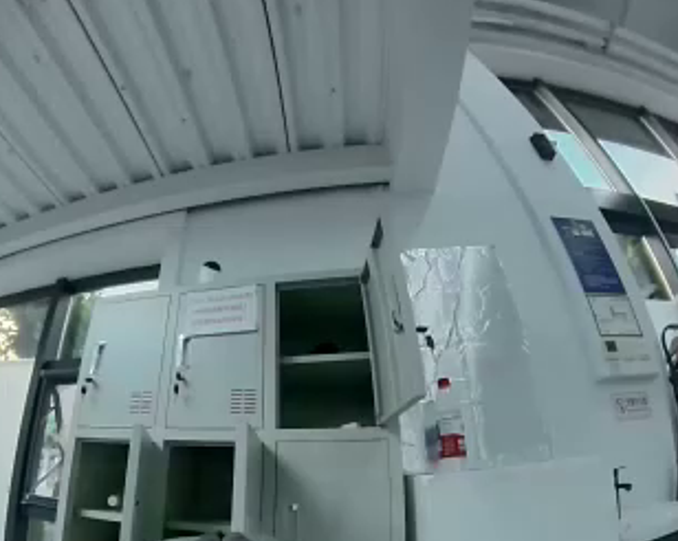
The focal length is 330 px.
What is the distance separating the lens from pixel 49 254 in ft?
5.506

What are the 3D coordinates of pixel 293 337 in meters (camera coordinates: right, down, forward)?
(-0.156, 0.238, 1.192)

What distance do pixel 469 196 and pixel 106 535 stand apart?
7.424ft

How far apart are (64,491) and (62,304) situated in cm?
169.5

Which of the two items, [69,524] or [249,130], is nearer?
[69,524]

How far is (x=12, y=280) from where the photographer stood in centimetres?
174.1

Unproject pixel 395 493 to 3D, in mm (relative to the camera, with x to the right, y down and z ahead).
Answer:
(155, 477, 656)

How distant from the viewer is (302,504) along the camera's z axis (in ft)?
2.040

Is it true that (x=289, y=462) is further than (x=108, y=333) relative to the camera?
No

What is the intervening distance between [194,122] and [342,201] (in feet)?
2.823

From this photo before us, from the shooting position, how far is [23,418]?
1.204 meters

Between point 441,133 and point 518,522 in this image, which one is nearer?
point 518,522

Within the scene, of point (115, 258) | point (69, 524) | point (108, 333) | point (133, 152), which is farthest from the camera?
point (115, 258)

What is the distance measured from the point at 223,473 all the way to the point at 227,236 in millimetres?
1182

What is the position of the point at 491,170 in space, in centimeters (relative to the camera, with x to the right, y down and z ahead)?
(90.6, -60.4, 207.4)

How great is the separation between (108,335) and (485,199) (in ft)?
6.310

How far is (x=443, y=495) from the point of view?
2.051ft

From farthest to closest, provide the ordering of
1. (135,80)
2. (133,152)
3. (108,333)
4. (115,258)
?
(115,258) > (133,152) > (135,80) > (108,333)

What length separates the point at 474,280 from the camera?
3.617 ft

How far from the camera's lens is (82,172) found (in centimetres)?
163.7

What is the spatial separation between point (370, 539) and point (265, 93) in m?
1.810

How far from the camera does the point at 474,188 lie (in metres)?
1.967

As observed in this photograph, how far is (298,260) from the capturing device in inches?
63.39
